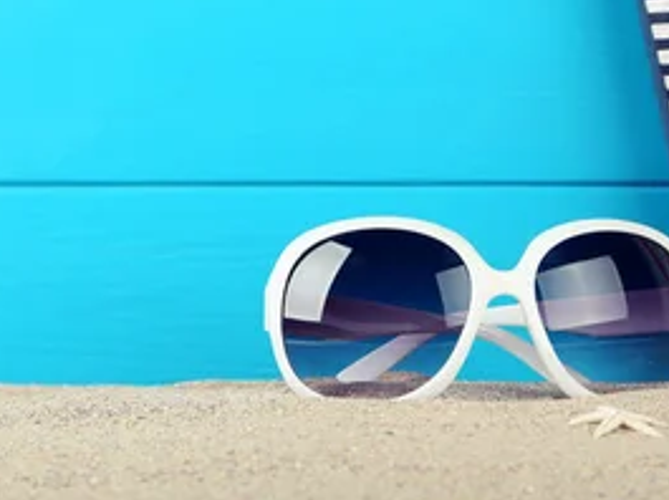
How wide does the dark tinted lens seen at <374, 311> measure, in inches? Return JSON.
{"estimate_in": 2.7}
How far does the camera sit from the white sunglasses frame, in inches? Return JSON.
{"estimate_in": 33.5}
